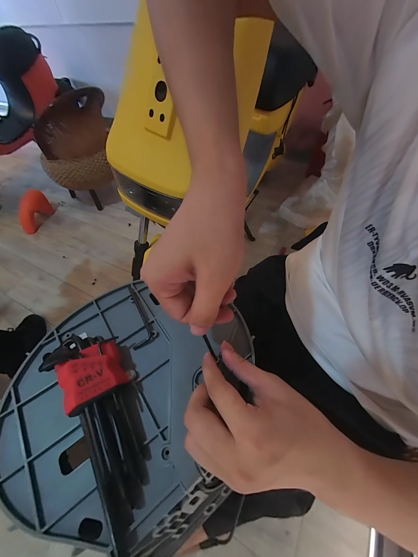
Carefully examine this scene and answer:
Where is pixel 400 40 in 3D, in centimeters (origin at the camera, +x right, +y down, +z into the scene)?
(14.4, -17.8, 15.4)

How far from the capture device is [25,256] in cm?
121.8

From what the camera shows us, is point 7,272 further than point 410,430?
Yes

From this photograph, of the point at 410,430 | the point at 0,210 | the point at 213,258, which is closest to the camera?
the point at 213,258

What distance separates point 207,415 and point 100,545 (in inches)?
4.73

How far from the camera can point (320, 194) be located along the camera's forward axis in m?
1.18

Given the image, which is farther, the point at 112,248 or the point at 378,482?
the point at 112,248

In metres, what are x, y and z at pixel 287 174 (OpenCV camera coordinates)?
(0.559, -0.740, 1.469)

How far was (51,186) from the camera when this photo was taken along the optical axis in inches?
63.57

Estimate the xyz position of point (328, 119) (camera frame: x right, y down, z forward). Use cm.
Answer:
(58.2, -77.3, 100.1)

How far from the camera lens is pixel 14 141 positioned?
147.0 centimetres

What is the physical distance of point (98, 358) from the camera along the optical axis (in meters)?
0.20

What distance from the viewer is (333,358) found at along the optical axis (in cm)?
31.1

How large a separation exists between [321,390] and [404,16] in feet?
1.31

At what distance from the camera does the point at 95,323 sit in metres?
0.25

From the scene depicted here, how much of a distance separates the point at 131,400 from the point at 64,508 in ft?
0.27

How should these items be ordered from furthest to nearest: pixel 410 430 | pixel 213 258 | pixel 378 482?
pixel 410 430
pixel 378 482
pixel 213 258

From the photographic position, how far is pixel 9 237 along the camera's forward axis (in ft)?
4.28

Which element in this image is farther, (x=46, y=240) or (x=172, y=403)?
(x=46, y=240)

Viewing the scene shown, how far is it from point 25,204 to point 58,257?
1.244 ft

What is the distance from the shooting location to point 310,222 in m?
1.08

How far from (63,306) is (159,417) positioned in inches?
41.47

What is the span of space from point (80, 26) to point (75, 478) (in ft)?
8.31
